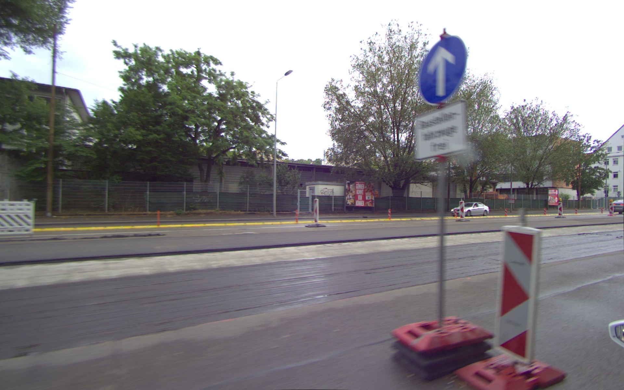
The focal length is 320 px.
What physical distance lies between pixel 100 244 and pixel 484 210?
34.1m

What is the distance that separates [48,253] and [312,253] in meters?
5.80

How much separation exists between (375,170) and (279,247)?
27.9 m

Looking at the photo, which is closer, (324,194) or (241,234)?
(241,234)

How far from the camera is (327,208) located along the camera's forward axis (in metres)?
31.4

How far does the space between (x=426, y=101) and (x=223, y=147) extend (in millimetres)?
25051

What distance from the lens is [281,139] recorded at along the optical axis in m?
28.0

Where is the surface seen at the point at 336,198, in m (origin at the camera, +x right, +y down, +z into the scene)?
(2.19, 0.05, 31.90)

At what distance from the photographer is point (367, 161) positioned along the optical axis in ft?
106

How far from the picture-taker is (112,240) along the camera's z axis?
8490 mm

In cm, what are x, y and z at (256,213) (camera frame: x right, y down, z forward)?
(-467, 125, 2598)

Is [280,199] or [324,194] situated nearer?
[280,199]

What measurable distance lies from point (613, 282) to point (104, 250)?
34.0 feet

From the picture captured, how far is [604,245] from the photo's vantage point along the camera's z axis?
10.5m

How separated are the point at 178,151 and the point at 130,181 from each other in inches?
172

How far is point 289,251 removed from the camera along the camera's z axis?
8491 mm

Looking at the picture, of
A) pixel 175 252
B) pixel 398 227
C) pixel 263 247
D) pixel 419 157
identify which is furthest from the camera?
pixel 398 227

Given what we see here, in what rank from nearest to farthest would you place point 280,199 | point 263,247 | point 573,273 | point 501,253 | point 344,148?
point 501,253 → point 573,273 → point 263,247 → point 280,199 → point 344,148

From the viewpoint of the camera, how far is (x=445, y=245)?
9.87 metres

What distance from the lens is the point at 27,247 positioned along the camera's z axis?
24.4 feet

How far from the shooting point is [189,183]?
2669 centimetres

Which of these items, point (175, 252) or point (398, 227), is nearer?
point (175, 252)

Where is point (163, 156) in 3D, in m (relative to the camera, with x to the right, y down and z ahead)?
(-10.78, -2.83, 22.89)
